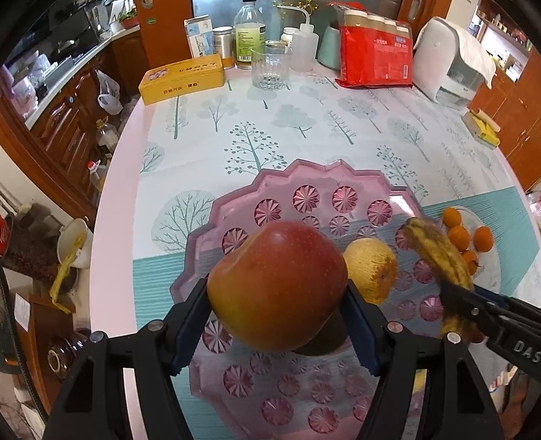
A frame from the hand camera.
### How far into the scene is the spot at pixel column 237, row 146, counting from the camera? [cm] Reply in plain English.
The spot at pixel column 237, row 146 has a depth from the camera of 31.0 cm.

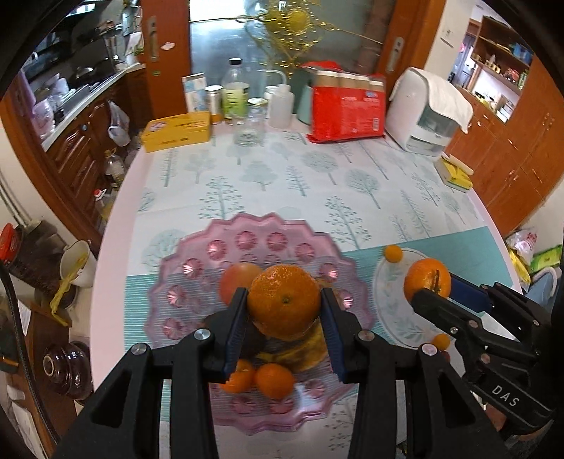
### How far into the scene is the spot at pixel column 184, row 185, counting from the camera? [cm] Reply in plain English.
The spot at pixel column 184, row 185 has a depth from the camera of 40.7 cm.

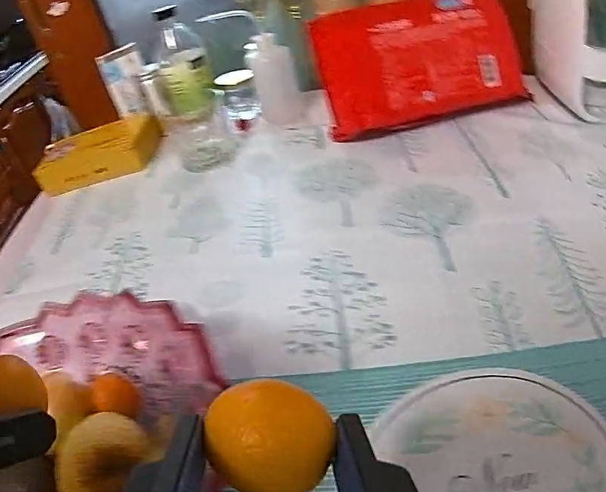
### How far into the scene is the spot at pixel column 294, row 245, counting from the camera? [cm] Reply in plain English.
The spot at pixel column 294, row 245 has a depth from the camera of 44.0 cm.

